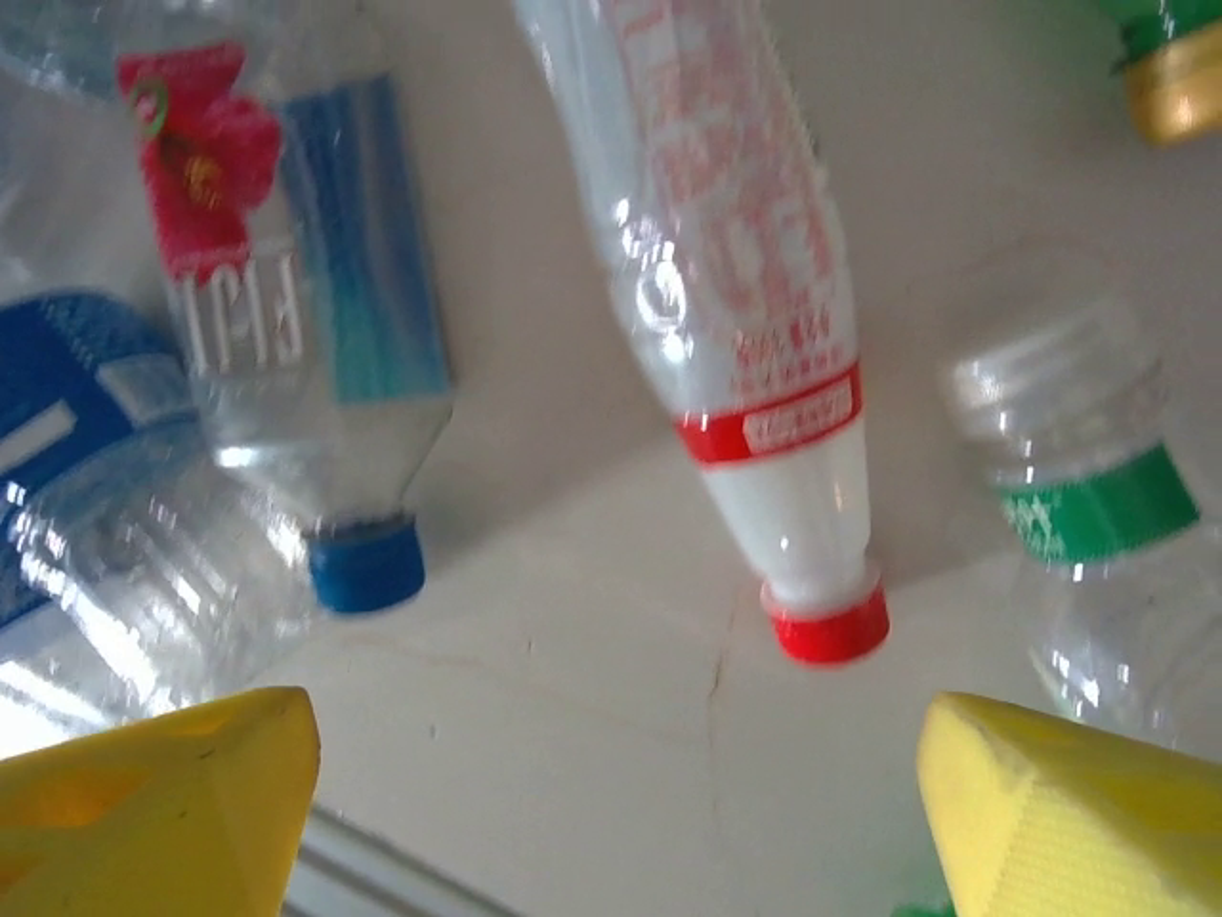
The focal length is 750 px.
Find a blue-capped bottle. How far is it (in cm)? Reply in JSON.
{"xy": [289, 325], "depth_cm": 17.2}
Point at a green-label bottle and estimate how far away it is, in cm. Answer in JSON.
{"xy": [1089, 518], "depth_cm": 15.1}
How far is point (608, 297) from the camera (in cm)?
20.9
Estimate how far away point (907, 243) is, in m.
0.190
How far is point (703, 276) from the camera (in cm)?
15.2
